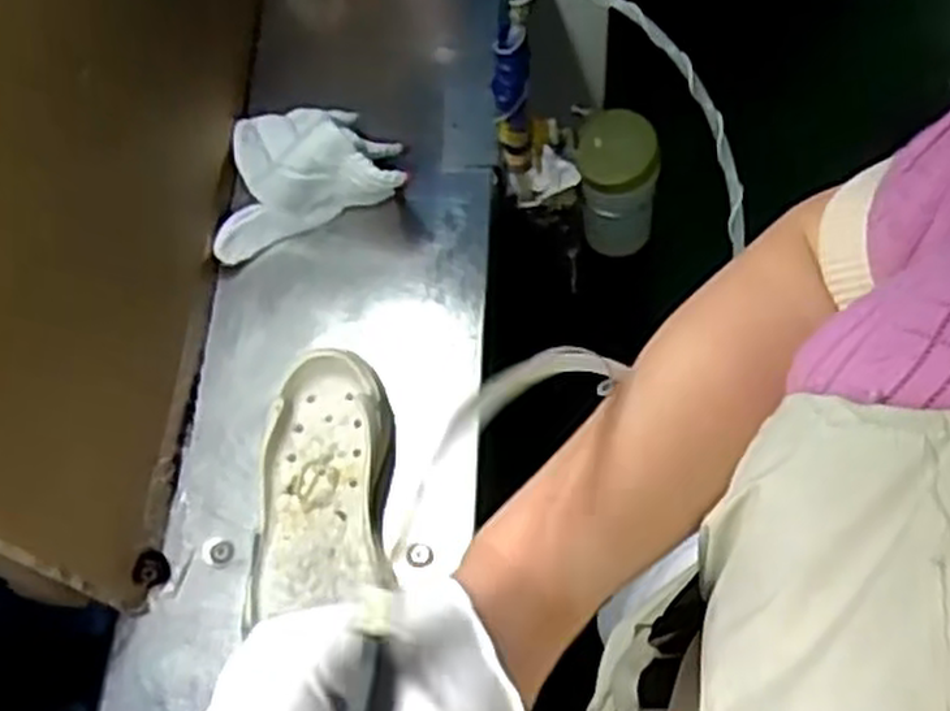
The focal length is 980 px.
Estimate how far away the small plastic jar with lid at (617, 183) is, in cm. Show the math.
Endpoints: (617, 109), (617, 258)
Real size ~ 13.9 cm
Size in the image = 258 - 109 = 149 px
Distance from the camera = focal length * real size / size in the image = 980 * 13.9 / 149 = 91.4 cm
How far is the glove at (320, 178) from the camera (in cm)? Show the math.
Endpoints: (216, 233), (402, 151)
Real size ~ 16.1 cm
Size in the image = sqrt((402 - 216)**2 + (233 - 151)**2) = 203 px
Distance from the camera = focal length * real size / size in the image = 980 * 16.1 / 203 = 77.7 cm
